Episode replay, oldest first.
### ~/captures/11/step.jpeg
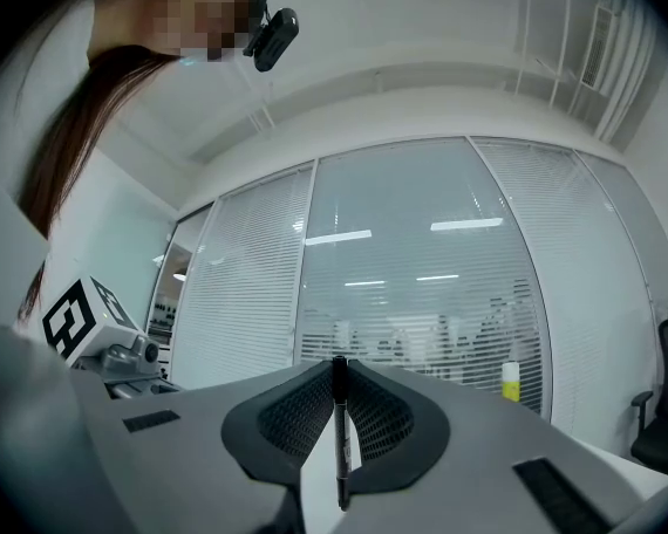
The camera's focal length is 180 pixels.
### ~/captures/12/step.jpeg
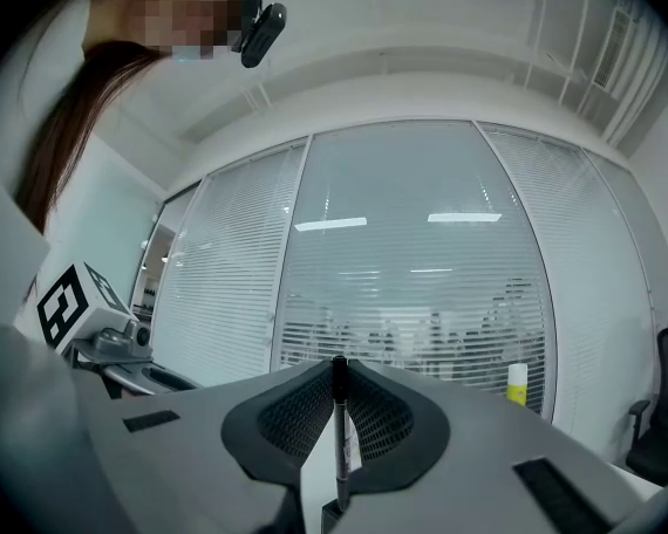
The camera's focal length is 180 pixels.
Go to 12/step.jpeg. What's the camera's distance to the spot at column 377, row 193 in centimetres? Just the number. 73.2
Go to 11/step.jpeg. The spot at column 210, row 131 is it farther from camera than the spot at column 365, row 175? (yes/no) yes
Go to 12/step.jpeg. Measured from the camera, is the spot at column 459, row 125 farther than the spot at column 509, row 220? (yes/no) yes
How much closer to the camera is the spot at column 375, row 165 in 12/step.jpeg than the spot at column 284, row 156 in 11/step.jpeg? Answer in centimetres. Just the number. 54.2
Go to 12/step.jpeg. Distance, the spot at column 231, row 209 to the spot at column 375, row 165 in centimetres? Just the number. 89.2
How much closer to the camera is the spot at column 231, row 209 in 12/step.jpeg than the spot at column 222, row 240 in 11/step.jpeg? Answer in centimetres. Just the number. 20.0
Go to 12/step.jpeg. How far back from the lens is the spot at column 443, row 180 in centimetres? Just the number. 66.1
